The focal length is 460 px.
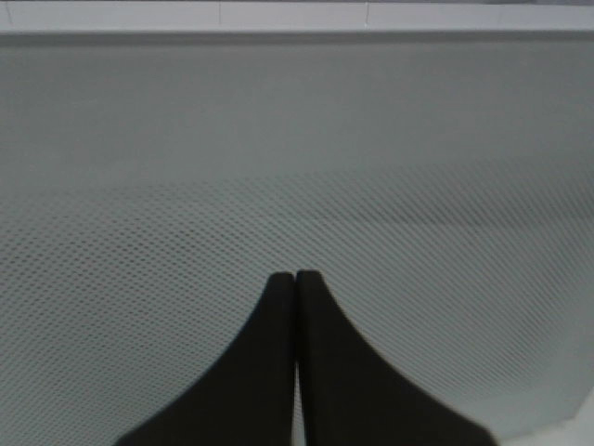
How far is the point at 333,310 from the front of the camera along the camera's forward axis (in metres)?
0.10

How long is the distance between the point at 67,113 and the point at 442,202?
0.23 meters

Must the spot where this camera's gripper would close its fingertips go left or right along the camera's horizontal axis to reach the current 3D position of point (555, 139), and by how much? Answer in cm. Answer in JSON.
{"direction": "right", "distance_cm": 17.3}

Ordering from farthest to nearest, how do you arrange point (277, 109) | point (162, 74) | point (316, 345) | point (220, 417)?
point (277, 109), point (162, 74), point (316, 345), point (220, 417)

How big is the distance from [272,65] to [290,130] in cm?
3.6

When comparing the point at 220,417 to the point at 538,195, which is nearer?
the point at 220,417

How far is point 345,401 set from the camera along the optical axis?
65 millimetres

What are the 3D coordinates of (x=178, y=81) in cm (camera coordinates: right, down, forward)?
(-5.8, -6.0, 22.9)

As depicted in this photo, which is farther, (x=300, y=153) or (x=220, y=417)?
(x=300, y=153)

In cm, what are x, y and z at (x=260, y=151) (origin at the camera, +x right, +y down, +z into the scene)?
(-2.0, -2.8, 25.5)

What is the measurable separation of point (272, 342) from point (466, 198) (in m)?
0.26

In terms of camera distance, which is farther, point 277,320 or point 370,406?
point 277,320

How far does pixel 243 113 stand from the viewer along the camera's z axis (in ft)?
0.80

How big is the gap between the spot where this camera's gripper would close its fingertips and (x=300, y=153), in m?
0.15

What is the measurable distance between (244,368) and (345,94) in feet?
0.66

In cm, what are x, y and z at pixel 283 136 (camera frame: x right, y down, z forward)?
(-0.7, -3.7, 25.5)

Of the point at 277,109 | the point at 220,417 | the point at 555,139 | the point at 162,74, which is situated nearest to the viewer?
the point at 220,417

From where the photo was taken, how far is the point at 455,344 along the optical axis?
1.198ft

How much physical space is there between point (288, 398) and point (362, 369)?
0.01 meters

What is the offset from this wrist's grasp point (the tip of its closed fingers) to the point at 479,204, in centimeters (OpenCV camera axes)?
(12.5, -3.0, 19.3)

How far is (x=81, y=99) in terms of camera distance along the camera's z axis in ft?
0.73

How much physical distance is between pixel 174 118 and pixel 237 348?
0.18m

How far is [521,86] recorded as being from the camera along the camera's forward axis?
0.28m

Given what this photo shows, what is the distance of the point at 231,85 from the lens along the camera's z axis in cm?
23.7

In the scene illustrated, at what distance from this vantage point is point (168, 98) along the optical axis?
232 millimetres

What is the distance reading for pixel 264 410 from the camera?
6.3cm

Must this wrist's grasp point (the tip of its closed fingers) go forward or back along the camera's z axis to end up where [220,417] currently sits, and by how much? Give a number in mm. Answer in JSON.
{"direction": "back", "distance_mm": 59}
